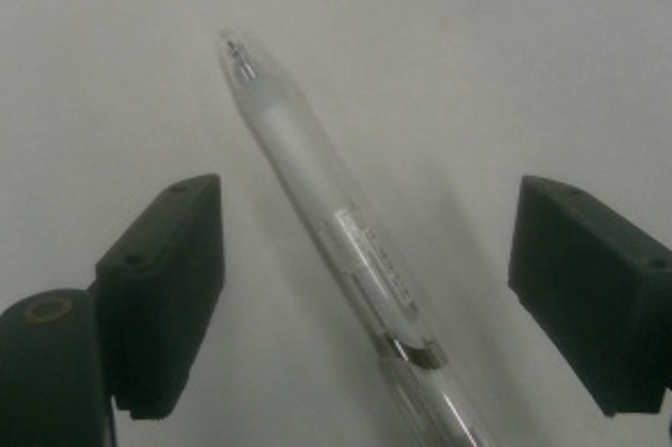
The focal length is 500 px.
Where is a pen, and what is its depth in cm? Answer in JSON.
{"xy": [324, 194], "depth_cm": 13.1}
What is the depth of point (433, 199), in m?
0.131
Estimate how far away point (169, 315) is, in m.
0.070
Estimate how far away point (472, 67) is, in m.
0.134
